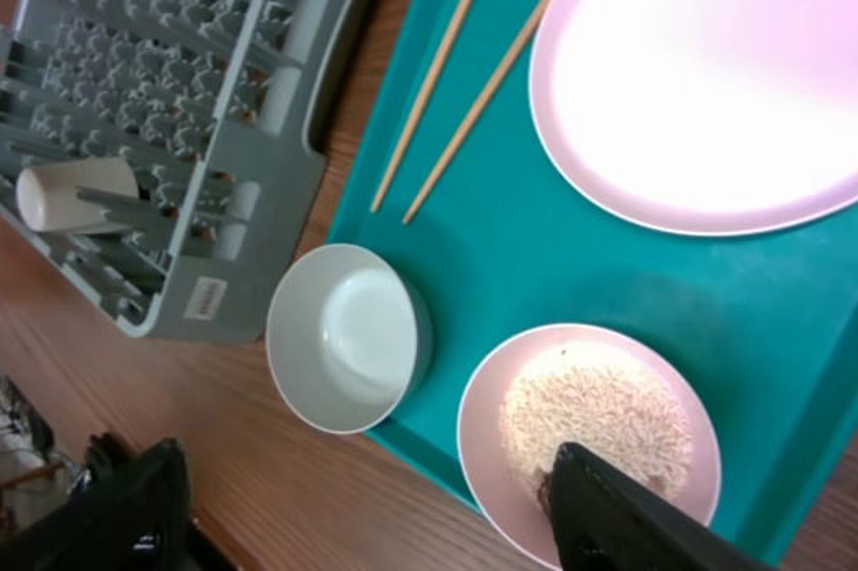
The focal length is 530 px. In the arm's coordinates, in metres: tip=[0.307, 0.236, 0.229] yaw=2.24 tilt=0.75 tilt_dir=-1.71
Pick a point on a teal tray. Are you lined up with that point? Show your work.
Teal tray: at (758, 309)
Where the gripper would land if lowered straight down: (593, 373)
Error right in the image ≈ 0.075 m
Error up in the image ≈ 0.035 m
Image right, in the arm's axes = (cos(yaw), sin(yaw)) = (cos(2.24), sin(2.24)) = (-0.620, 0.784)
Image up, in the arm's axes = (-sin(yaw), cos(yaw)) = (-0.784, -0.620)
Move = error right × image right + error up × image up = 0.075 × (-0.620, 0.784) + 0.035 × (-0.784, -0.620) = (-0.074, 0.037) m
Target = tip + move = (0.307, 0.236) + (-0.074, 0.037) = (0.233, 0.273) m
Distance to move = √((-0.074)² + 0.037²) = 0.083 m
Lined up (within 0.02 m)? 0.083 ≥ 0.02, so no
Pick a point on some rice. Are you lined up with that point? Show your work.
Rice: at (586, 398)
Where the gripper would land if lowered straight down: (593, 373)
Error right in the image ≈ -0.004 m
Error up in the image ≈ -0.013 m
Image right, in the arm's axes = (cos(yaw), sin(yaw)) = (cos(2.24), sin(2.24)) = (-0.620, 0.784)
Image up, in the arm's axes = (-sin(yaw), cos(yaw)) = (-0.784, -0.620)
Move = error right × image right + error up × image up = -0.004 × (-0.620, 0.784) + (-0.013) × (-0.784, -0.620) = (0.013, 0.005) m
Target = tip + move = (0.307, 0.236) + (0.013, 0.005) = (0.320, 0.241) m
Distance to move = √(0.013² + 0.005²) = 0.014 m
Lined up (within 0.02 m)? 0.014 < 0.02, so yes
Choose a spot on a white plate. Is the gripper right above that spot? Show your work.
White plate: at (712, 90)
Where the gripper would land if lowered straight down: (593, 373)
Error right in the image ≈ 0.061 m
Error up in the image ≈ 0.147 m
Image right, in the arm's axes = (cos(yaw), sin(yaw)) = (cos(2.24), sin(2.24)) = (-0.620, 0.784)
Image up, in the arm's axes = (-sin(yaw), cos(yaw)) = (-0.784, -0.620)
Move = error right × image right + error up × image up = 0.061 × (-0.620, 0.784) + 0.147 × (-0.784, -0.620) = (-0.153, -0.043) m
Target = tip + move = (0.307, 0.236) + (-0.153, -0.043) = (0.154, 0.193) m
Distance to move = √((-0.153)² + (-0.043)²) = 0.159 m
Lined up (within 0.02 m)? 0.159 ≥ 0.02, so no
